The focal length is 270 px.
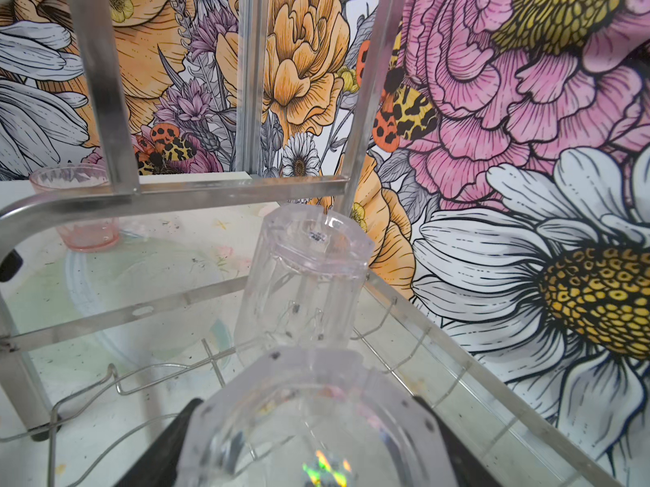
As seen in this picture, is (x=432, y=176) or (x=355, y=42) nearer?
(x=432, y=176)

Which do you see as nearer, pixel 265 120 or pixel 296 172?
pixel 296 172

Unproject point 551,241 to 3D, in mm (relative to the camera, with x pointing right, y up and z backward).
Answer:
(187, 1, -243)

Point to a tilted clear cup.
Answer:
(312, 421)

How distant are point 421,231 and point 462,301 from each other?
0.282 ft

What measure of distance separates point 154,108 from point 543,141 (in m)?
0.596

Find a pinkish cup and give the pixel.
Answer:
(88, 231)

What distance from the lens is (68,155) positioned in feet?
1.525

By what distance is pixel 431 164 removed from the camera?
1.035ft

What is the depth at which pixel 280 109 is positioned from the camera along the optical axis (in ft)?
1.804

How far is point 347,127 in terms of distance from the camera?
0.409 metres

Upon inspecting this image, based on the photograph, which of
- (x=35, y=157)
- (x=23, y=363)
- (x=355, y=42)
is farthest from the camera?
(x=35, y=157)

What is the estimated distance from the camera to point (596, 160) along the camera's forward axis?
0.217 metres

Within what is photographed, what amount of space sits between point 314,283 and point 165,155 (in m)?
0.567

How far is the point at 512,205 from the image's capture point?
26.1 centimetres

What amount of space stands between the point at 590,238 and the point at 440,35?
219 mm

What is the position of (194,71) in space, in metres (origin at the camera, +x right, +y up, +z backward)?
(-0.254, 0.309, -0.524)

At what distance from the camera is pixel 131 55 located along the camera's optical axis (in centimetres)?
45.9

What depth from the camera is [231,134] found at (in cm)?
62.3
